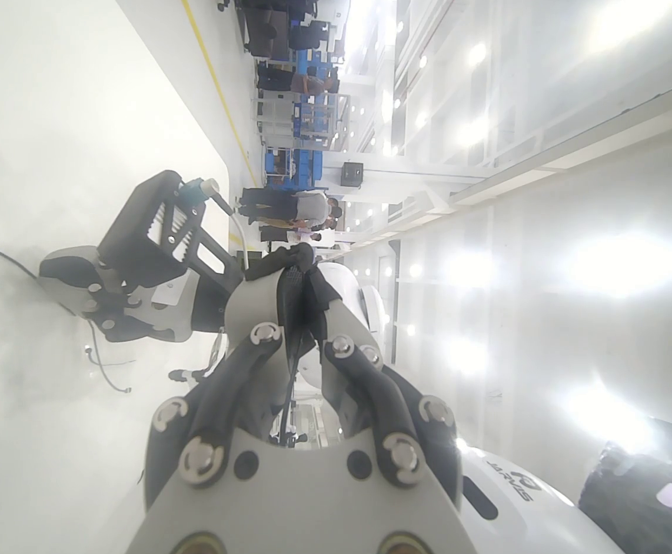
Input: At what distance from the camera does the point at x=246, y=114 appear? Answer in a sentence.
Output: The distance from the camera to the point at x=246, y=114 is 369 cm.
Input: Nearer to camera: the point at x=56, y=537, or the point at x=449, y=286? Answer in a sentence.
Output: Depth-wise, of the point at x=56, y=537 and the point at x=449, y=286, the nearer is the point at x=56, y=537.
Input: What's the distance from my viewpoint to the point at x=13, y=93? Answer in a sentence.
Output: The point at x=13, y=93 has a depth from the camera of 17 cm.
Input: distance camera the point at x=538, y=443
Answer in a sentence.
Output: The depth of the point at x=538, y=443 is 401 cm.
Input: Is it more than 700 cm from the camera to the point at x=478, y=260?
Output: No.
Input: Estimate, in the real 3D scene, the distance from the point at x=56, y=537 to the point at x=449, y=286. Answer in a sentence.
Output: The real-world distance between the point at x=56, y=537 and the point at x=449, y=286 is approximately 567 cm.
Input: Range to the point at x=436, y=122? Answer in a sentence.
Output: Judging by eye, the point at x=436, y=122 is 507 cm from the camera.
